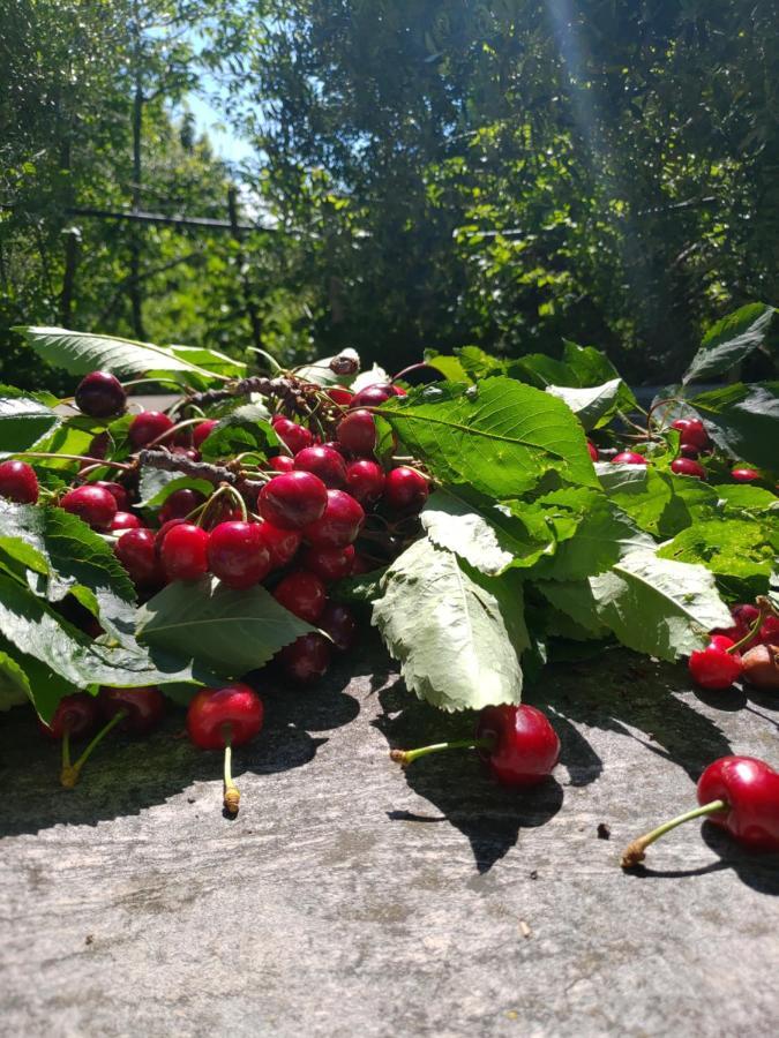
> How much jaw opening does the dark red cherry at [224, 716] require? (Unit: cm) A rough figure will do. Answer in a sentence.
The dark red cherry at [224, 716] is approximately 2 centimeters in width.
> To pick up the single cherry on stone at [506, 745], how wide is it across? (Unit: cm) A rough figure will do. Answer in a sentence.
A grasp on the single cherry on stone at [506, 745] requires a jaw opening of about 2 centimeters.
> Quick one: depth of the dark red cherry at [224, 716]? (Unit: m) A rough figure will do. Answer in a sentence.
From the lens, the dark red cherry at [224, 716] is about 0.35 meters away.
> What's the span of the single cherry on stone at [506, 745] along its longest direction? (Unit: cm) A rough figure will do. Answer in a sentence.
End to end, the single cherry on stone at [506, 745] spans about 4 centimeters.
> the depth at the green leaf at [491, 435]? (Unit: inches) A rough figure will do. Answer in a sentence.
The estimated depth of the green leaf at [491, 435] from the camera is 16 inches.
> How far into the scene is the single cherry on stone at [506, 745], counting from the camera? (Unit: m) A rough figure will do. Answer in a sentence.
The single cherry on stone at [506, 745] has a depth from the camera of 0.33 meters.
